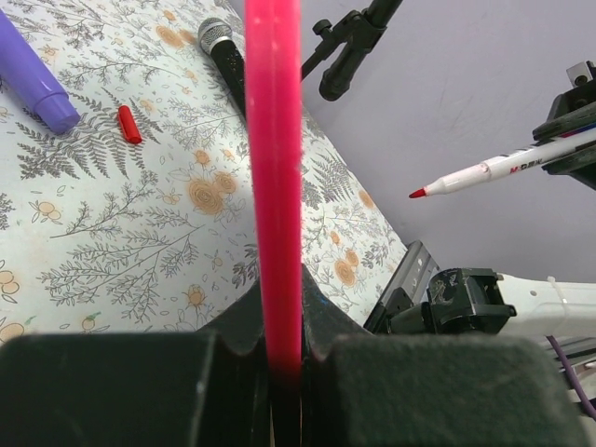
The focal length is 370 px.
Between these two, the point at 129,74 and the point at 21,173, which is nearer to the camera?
the point at 21,173

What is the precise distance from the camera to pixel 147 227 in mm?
321

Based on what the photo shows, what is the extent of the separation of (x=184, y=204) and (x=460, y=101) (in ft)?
1.646

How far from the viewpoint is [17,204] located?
0.256m

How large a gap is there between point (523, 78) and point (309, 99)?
371mm

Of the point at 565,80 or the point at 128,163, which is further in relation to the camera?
the point at 565,80

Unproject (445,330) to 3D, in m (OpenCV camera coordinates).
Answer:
(0.175, 0.116, 0.410)

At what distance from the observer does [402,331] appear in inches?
18.38

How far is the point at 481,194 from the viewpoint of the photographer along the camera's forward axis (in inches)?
25.42

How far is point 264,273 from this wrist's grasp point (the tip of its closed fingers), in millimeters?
94

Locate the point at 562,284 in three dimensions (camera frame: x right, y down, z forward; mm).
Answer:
(315, 67, 418)

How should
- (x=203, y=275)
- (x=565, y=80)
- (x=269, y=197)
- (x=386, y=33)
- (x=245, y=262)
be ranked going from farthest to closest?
(x=386, y=33), (x=565, y=80), (x=245, y=262), (x=203, y=275), (x=269, y=197)

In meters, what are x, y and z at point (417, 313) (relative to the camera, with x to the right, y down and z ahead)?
(0.160, 0.109, 0.458)

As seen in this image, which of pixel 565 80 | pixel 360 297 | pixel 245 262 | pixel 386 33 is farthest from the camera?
pixel 386 33

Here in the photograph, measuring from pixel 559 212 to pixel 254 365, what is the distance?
69.9 cm

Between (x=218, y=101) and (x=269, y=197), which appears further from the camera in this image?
(x=218, y=101)

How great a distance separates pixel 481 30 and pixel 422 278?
16.55 inches

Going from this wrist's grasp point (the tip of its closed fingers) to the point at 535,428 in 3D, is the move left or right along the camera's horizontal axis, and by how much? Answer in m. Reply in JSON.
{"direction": "right", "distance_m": 0.022}

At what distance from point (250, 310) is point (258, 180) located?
0.054 meters

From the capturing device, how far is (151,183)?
349mm

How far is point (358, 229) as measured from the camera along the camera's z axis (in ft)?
1.941

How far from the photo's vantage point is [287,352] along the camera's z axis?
0.218ft

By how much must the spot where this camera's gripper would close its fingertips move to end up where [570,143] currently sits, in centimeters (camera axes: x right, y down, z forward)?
(12.4, -5.4, 0.8)

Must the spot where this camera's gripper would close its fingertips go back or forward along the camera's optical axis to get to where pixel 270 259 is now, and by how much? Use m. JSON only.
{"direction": "back", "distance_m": 0.096}

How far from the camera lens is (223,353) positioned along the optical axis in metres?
0.042

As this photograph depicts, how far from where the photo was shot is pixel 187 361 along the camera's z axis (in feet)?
0.121

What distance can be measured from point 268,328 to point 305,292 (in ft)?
0.144
